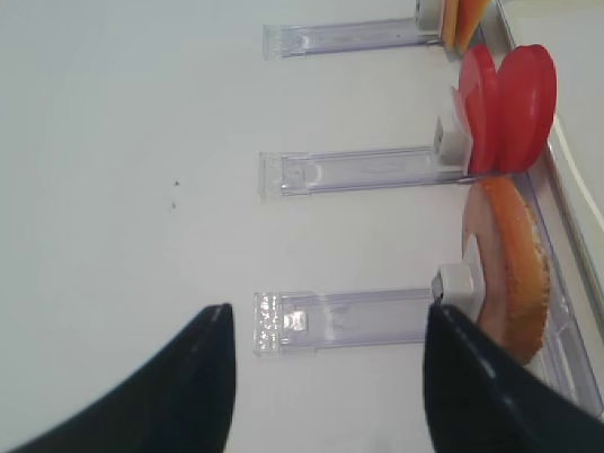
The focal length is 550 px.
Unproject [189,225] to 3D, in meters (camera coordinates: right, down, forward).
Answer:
(-0.080, -0.001, 0.401)

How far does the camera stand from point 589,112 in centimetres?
39.8

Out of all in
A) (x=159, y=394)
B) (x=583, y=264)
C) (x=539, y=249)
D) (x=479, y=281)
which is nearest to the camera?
(x=159, y=394)

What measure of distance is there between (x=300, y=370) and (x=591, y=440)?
0.27 m

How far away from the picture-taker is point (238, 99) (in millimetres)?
467

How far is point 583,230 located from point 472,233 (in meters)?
0.09

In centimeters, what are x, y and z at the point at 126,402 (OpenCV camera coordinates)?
(-2.4, 2.4, 8.0)

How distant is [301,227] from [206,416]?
0.29 meters

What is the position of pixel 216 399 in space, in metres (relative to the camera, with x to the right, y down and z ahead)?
(-0.015, 0.032, 0.104)

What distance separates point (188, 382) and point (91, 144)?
41.5cm

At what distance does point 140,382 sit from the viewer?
86mm

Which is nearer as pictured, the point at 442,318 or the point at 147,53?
the point at 442,318

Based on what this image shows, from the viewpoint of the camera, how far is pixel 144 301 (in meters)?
0.37

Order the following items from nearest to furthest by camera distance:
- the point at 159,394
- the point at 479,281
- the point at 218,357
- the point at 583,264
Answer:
the point at 159,394 < the point at 218,357 < the point at 479,281 < the point at 583,264

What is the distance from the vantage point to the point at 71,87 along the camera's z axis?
50.1 cm

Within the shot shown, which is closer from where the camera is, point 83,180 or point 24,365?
point 24,365

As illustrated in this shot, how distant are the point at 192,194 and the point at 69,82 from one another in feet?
0.62

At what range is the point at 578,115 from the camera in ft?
1.31

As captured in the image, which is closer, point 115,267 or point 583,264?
point 583,264

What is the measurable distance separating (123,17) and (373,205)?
1.107 ft

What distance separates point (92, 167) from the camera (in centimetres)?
44.6

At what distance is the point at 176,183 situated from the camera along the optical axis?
42.5 centimetres

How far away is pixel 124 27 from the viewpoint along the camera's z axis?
0.54 metres
